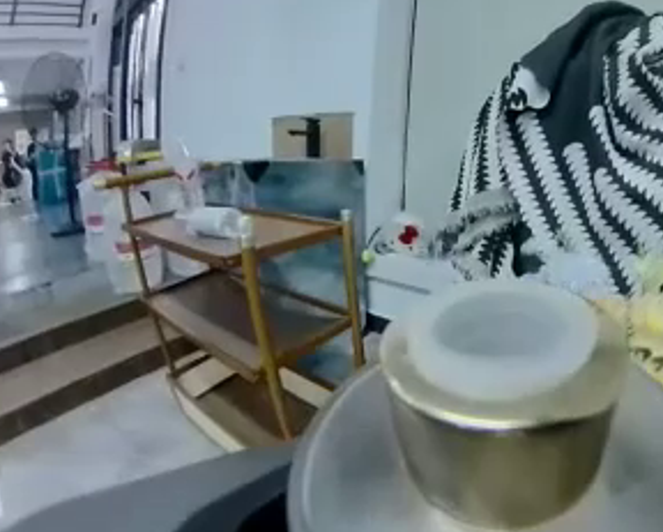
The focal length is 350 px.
> Tell me the distance from the camera to point x=475, y=236. (Unit: mm)
693
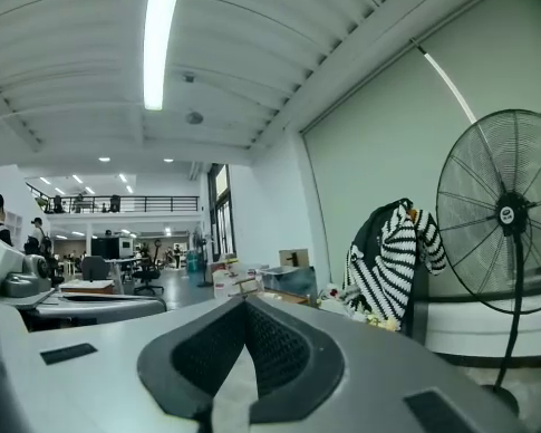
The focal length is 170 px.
> Tell me the distance from the camera to point x=253, y=190. (Unit: mm)
3116
